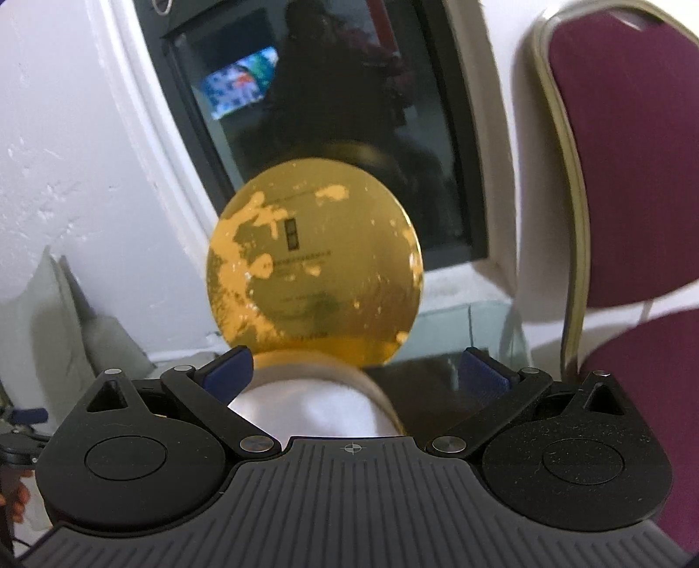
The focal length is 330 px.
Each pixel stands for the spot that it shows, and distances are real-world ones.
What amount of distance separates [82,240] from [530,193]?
80.3 cm

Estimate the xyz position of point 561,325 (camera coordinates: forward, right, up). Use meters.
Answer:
(0.496, 0.364, -0.082)

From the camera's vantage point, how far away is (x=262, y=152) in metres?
0.522

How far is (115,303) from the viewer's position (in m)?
0.586

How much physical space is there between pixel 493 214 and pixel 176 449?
571 millimetres

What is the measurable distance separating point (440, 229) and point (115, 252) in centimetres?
64.0

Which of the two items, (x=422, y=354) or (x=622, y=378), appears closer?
(x=622, y=378)

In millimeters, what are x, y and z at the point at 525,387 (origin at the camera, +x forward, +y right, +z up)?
(77, 46, -29)

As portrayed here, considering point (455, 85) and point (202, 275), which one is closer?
point (455, 85)

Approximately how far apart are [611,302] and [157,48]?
0.832 metres

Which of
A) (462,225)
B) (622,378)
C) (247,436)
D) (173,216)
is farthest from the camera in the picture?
(462,225)

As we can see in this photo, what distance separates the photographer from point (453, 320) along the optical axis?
0.540m

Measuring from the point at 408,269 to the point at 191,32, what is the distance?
1.736 feet

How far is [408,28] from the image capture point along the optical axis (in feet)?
1.218

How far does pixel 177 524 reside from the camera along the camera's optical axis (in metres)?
0.034

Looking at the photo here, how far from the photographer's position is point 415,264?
0.438m

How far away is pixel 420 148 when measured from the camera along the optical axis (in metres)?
0.504

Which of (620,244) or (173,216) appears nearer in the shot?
(620,244)

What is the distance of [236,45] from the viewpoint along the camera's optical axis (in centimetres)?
39.6

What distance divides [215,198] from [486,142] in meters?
0.488

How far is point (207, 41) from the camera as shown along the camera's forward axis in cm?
38.4

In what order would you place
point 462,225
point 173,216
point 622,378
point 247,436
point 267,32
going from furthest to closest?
point 462,225
point 173,216
point 267,32
point 622,378
point 247,436

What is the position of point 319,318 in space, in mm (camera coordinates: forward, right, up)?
(473, -56, -57)
